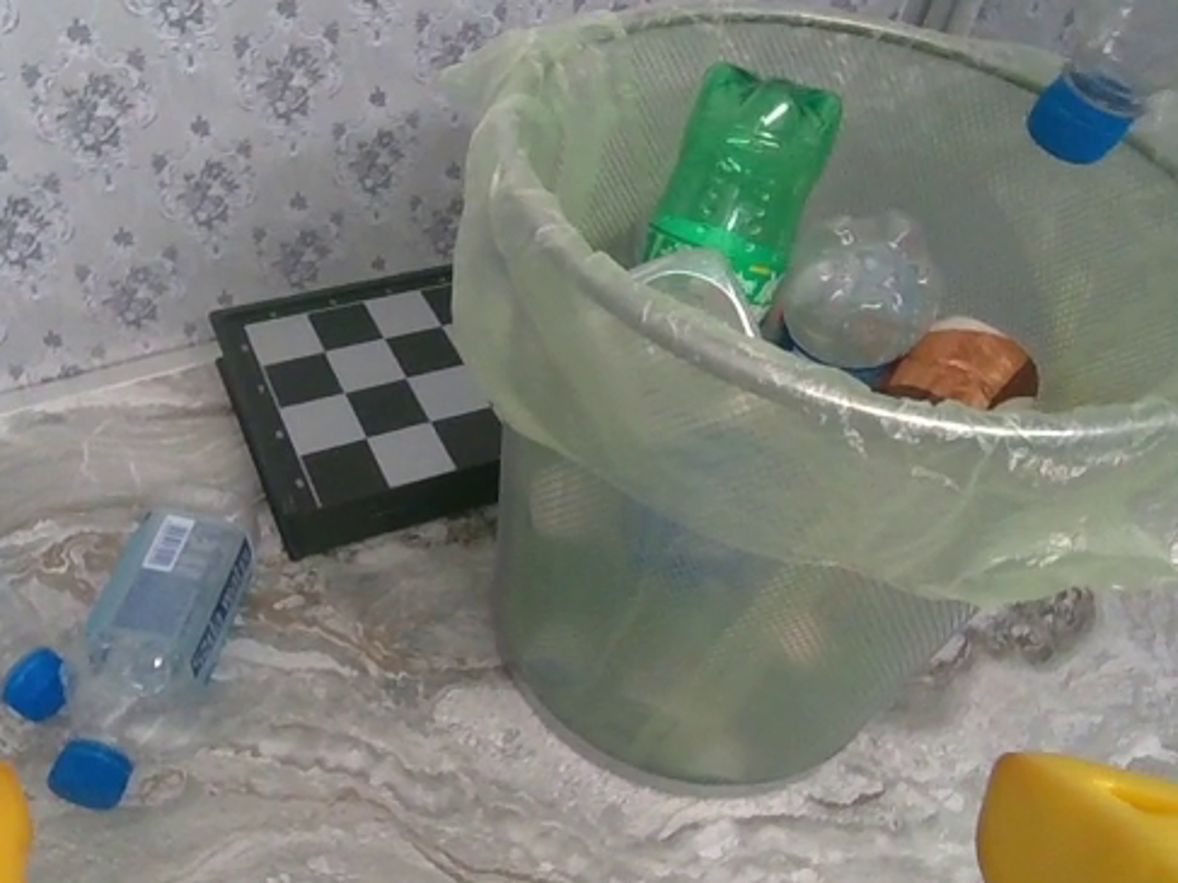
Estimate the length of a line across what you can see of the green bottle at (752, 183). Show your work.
True size ≈ 5.4 cm
Edges: (678, 156), (805, 204)
Size in the image = √((805 − 678)² + (204 − 156)²) = 136 px
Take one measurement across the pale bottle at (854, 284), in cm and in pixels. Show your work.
True size ≈ 5.8 cm
Edges: (803, 259), (932, 324)
Size in the image = √((932 − 803)² + (324 − 259)²) = 144 px
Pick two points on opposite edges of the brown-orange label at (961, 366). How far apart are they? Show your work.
True size ≈ 5.3 cm
Edges: (905, 358), (1036, 378)
Size in the image = √((1036 − 905)² + (378 − 358)²) = 133 px
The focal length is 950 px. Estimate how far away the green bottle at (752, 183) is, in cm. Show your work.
Distance = focal length × true size / size in the image = 950 × 5.4 / 136 = 37.7 cm
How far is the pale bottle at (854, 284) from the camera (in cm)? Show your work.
Distance = focal length × true size / size in the image = 950 × 5.8 / 144 = 38.3 cm
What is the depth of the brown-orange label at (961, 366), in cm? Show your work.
Distance = focal length × true size / size in the image = 950 × 5.3 / 133 = 37.9 cm
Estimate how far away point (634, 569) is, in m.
0.346
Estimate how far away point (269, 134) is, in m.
0.596
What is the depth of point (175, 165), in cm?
58.1
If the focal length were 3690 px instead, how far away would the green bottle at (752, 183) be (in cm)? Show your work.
Distance = focal length × true size / size in the image = 3690 × 5.4 / 136 = 146.5 cm
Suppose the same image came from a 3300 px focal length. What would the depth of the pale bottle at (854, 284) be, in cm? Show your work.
Distance = focal length × true size / size in the image = 3300 × 5.8 / 144 = 132.9 cm
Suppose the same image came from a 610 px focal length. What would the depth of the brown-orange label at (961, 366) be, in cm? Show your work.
Distance = focal length × true size / size in the image = 610 × 5.3 / 133 = 24.3 cm
